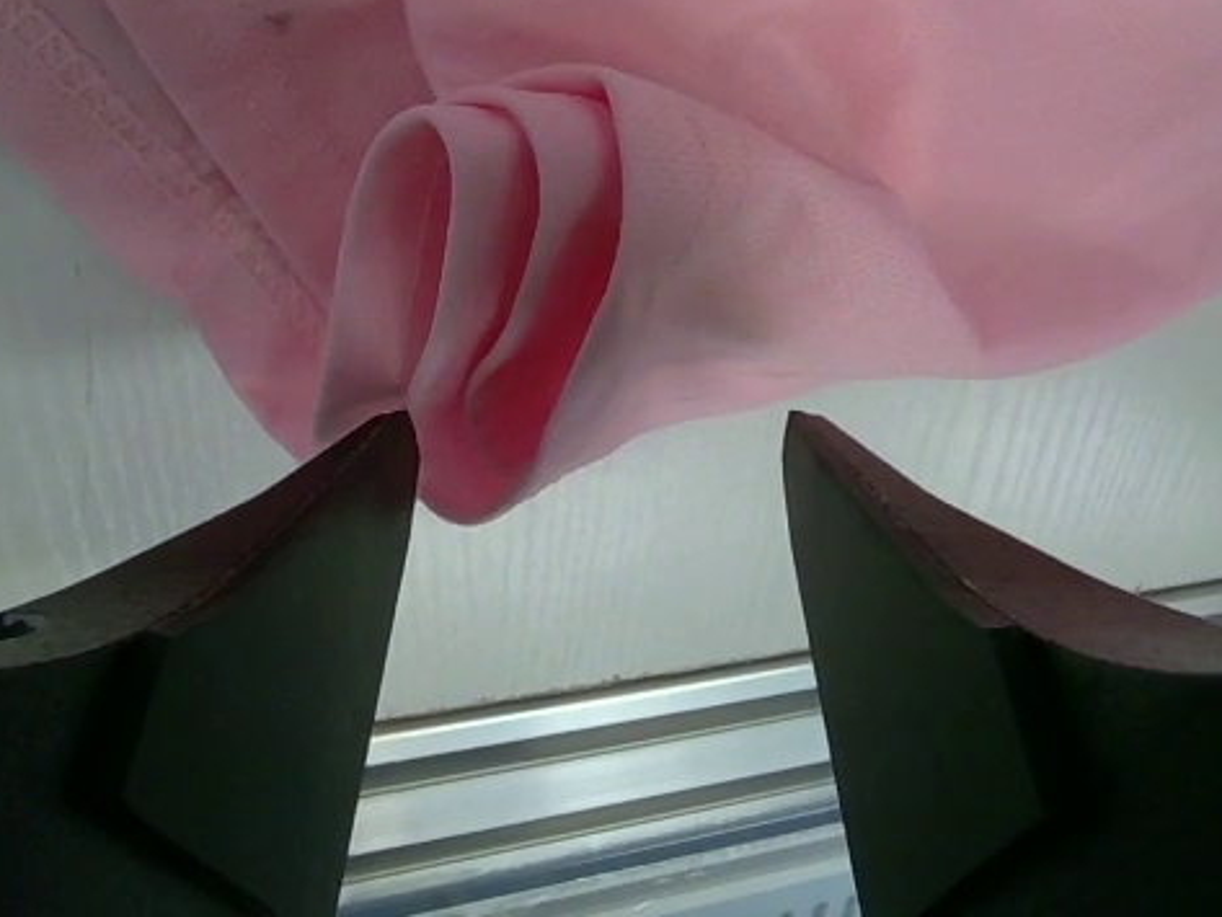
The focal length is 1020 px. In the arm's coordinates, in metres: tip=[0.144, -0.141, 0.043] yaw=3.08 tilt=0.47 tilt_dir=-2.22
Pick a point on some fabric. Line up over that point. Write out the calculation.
Fabric: at (1024, 6)
Spot straight below the gripper: (595, 430)
Error right in the image ≈ 0.084 m
Error up in the image ≈ 0.050 m
Image right, in the arm's axes = (cos(yaw), sin(yaw)) = (cos(3.08), sin(3.08)) = (-0.998, 0.062)
Image up, in the arm's axes = (-sin(yaw), cos(yaw)) = (-0.062, -0.998)
Move = error right × image right + error up × image up = 0.084 × (-0.998, 0.062) + 0.050 × (-0.062, -0.998) = (-0.087, -0.045) m
Goal = tip + move = (0.144, -0.141) + (-0.087, -0.045) = (0.057, -0.186) m
Length of the move = √((-0.087)² + (-0.045)²) = 0.098 m
Already lined up (within 0.02 m)? 0.098 ≥ 0.02, so no
